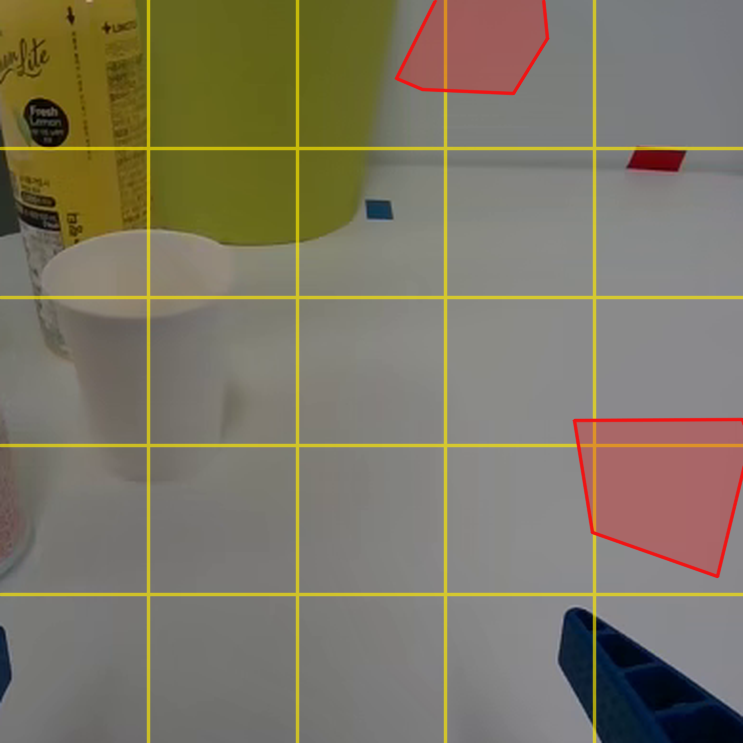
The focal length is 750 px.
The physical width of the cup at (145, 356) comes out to 2 inches.
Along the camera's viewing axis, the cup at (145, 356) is 10 inches out.
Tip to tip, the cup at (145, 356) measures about 4 inches.
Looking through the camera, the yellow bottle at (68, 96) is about 12 inches away.
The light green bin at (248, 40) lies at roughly 16 inches from the camera.
